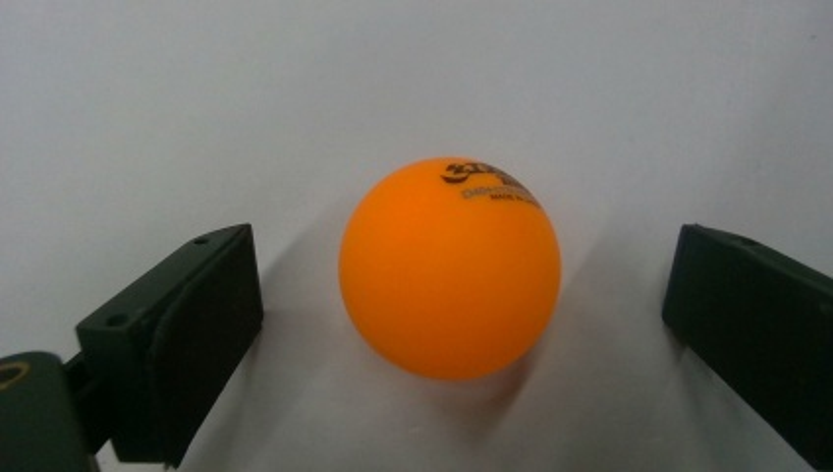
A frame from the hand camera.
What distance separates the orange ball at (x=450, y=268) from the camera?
Looks like 65 mm.
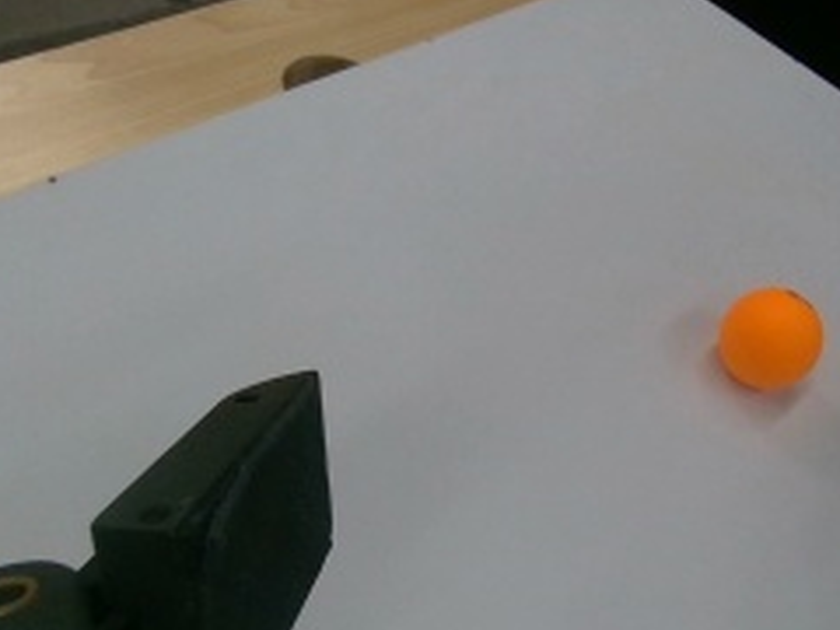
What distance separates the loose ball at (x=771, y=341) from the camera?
Looks like 291 mm.
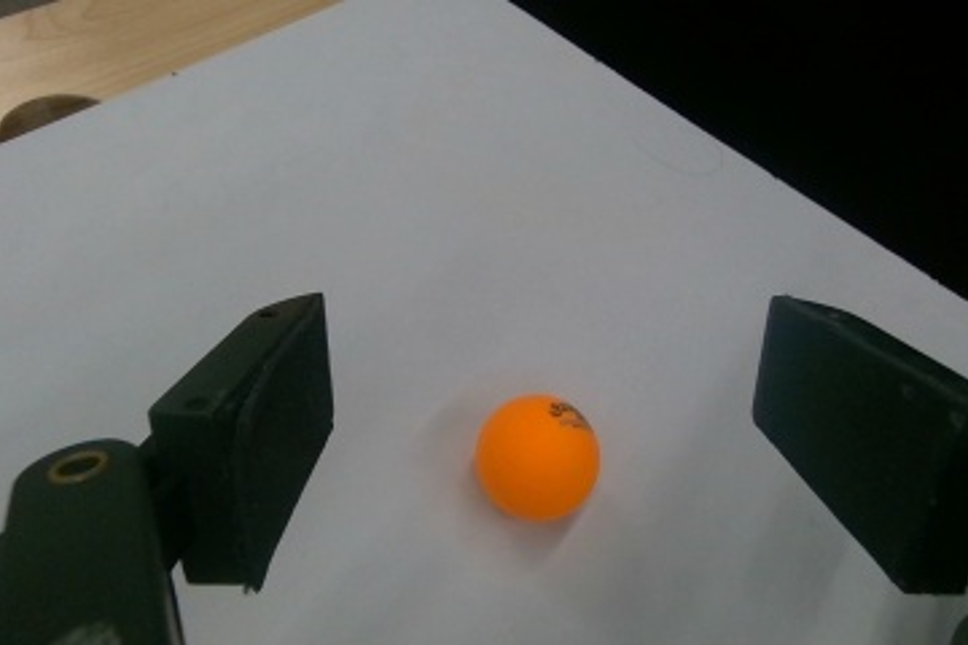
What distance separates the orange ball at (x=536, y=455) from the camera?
Looks like 177 mm.
